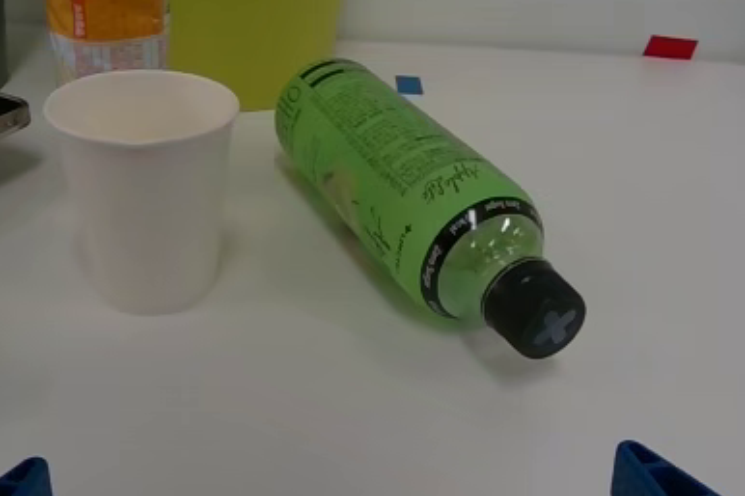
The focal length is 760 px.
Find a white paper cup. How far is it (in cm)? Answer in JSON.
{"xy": [147, 176], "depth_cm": 26.6}
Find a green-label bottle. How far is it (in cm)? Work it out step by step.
Position in the image: (442, 222)
Edge pixels: (381, 260), (482, 159)
Size in pixels = sqrt((482 - 381)^2 + (260 - 159)^2) = 143 px
Actual size: about 5.8 cm
Depth = focal length * actual size / size in pixels = 760 * 5.8 / 143 = 30.8 cm
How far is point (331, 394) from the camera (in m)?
0.278
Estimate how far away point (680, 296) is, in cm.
34.9
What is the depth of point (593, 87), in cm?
58.6
